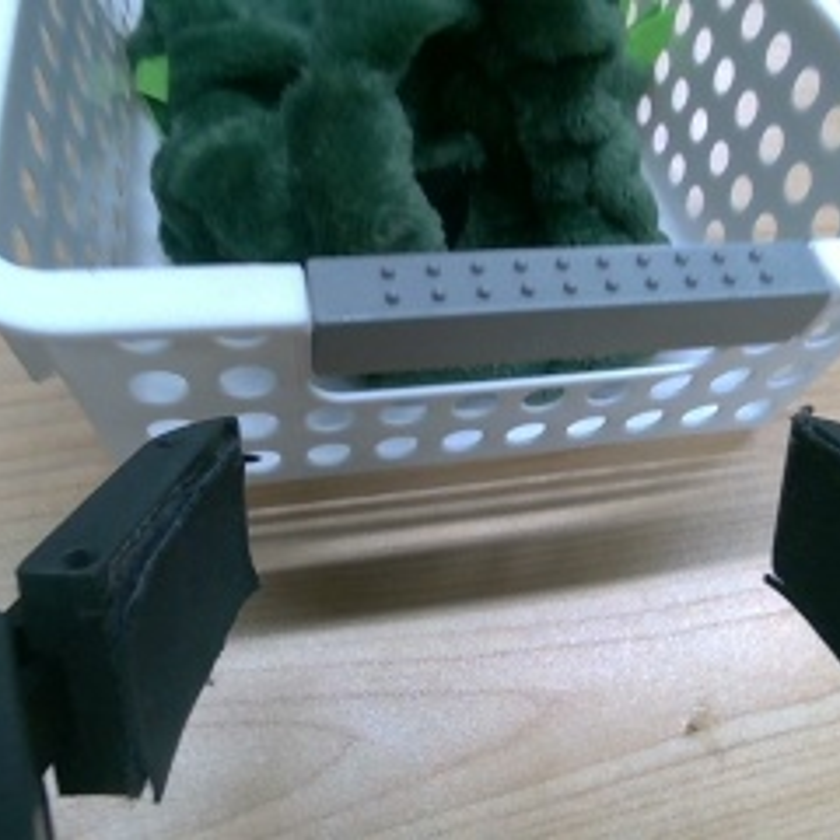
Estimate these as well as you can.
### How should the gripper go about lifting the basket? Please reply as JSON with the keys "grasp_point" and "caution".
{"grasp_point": "the raised bar in the middle of the near rim, with a finger on either side of it", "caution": "keep the basket level so the contents don't tip out, and support the far side too if it starts to tilt"}

### What's the camera depth reading for the grey studded handle strip seen at (558, 302)?
107 millimetres

### the grey studded handle strip seen at (558, 302) how wide
17 millimetres

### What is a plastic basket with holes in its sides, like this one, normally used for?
It is normally used for storing, organising or carrying household items.

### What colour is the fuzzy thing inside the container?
The fuzzy thing is dark green.

